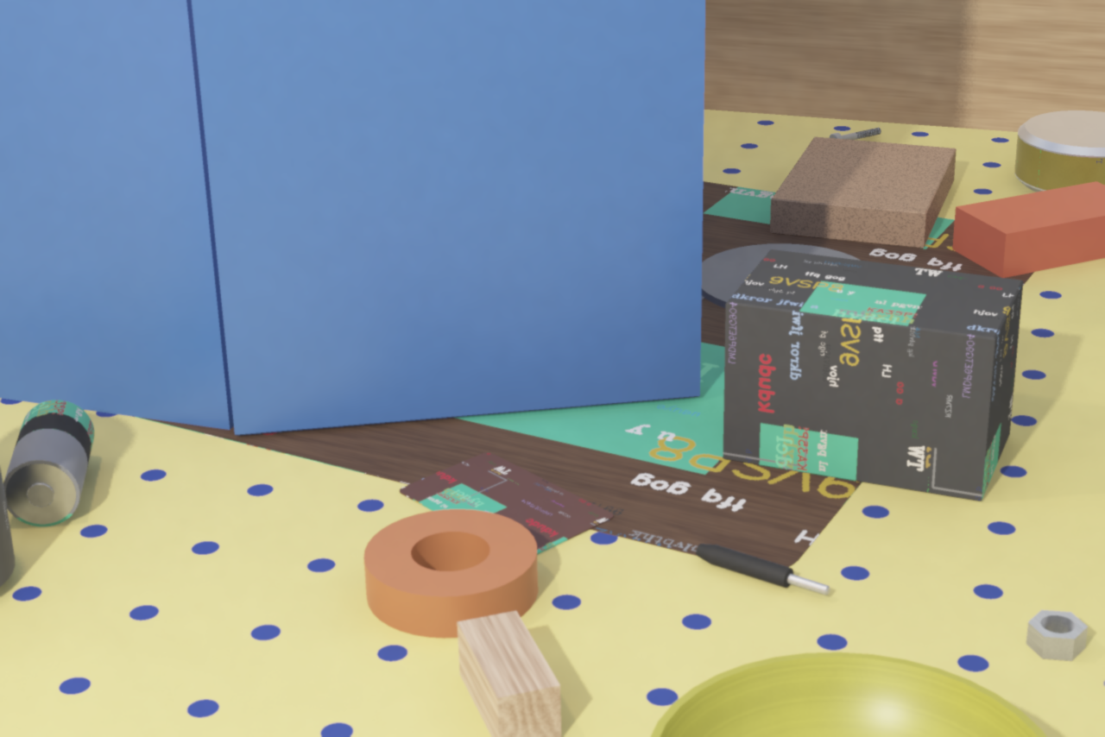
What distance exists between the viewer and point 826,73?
1507 mm

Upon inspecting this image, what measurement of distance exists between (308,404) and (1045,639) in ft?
1.19

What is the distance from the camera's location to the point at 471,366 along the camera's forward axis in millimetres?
912

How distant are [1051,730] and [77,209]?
49.6cm

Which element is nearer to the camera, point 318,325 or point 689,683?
point 689,683

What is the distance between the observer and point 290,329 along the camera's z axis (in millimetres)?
890

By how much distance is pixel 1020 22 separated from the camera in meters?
1.45

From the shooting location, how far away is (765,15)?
1.50 metres

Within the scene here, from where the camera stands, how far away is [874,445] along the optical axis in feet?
2.78

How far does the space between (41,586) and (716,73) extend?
2.889ft

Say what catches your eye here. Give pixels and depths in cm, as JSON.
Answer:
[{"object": "box", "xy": [871, 372], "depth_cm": 83.5}, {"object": "block", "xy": [508, 677], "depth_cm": 68.3}]

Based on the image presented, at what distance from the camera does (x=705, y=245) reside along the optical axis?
1.13 metres

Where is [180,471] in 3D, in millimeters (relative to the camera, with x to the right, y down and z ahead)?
(-171, 48, 882)

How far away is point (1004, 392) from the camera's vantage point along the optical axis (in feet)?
2.81

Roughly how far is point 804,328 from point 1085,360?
0.689ft

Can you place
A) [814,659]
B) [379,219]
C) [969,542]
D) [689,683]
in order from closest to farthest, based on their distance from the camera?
[814,659] < [689,683] < [969,542] < [379,219]

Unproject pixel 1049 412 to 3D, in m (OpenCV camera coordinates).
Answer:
(0.239, 0.021, 0.920)

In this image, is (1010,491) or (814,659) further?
(1010,491)
